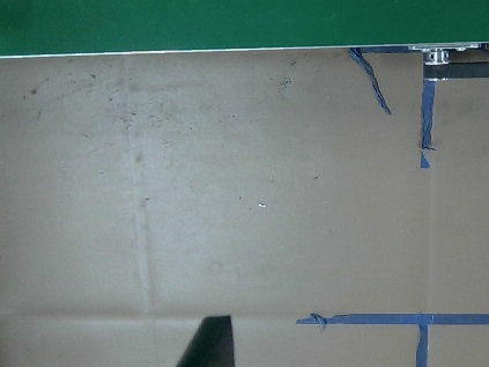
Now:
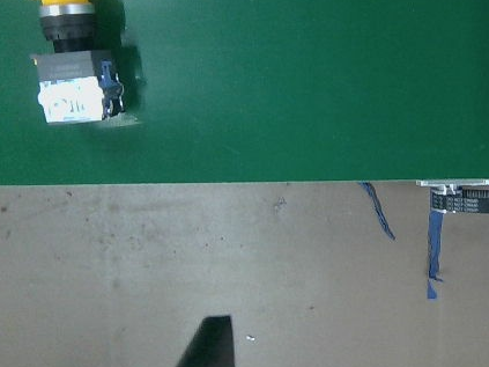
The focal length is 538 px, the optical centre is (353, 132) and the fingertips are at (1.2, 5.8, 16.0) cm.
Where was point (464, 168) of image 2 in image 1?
[450, 31]
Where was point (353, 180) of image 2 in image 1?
[346, 45]
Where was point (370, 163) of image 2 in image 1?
[360, 27]
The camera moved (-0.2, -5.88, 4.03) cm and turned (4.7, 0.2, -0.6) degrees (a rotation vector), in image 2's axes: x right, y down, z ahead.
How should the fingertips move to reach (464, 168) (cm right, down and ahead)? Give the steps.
Same point in image 1: (450, 31)
Lens distortion: small
With the camera's turn undone = (450, 31) rotated by (-4.7, -0.2, 0.6) degrees = (448, 77)
Parallax in y = 77 − 168 = -91 px
Pixels from centre = 77 − 132 = -55 px
Depth = (focal length × move down − pixels from centre × move ahead) / parallax = (538 × (-5.88) − (-55) × 4.03) / (-91) = (-3163.44 − (-221.65)) / (-91) = -2941.79 / (-91) = 32.3 cm
Right of the camera = (x − centre x) × depth / focal length = (464 − 353) × 32.3 / 538 = 6.7 cm
Down from the camera = (y − centre y) × depth / focal length = (168 − 132) × 32.3 / 538 = 2.2 cm
From the fingertips = (right, down, depth) − fingertips = (6.7, 2.2, 32.3) − (1.2, 5.8, 16.0) = (5.5, -3.6, 16.3) cm
Is that point where the fingertips would close? no
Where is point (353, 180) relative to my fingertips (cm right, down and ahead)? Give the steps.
Same point in image 1: (346, 45)
Lens distortion: small
With the camera's turn undone = (346, 45) rotated by (-4.7, -0.2, 0.6) degrees = (345, 90)
Parallax in y = 90 − 180 = -90 px
Pixels from centre = 90 − 132 = -42 px
Depth = (focal length × move down − pixels from centre × move ahead) / parallax = (538 × (-5.88) − (-42) × 4.03) / (-90) = (-3163.44 − (-169.26)) / (-90) = -2994.18 / (-90) = 33.3 cm
Right of the camera = (x − centre x) × depth / focal length = (353 − 353) × 33.3 / 538 = 0.0 cm
Down from the camera = (y − centre y) × depth / focal length = (180 − 132) × 33.3 / 538 = 3.0 cm
From the fingertips = (right, down, depth) − fingertips = (0.0, 3.0, 33.3) − (1.2, 5.8, 16.0) = (-1.2, -2.8, 17.3) cm
Is that point where the fingertips would close? no
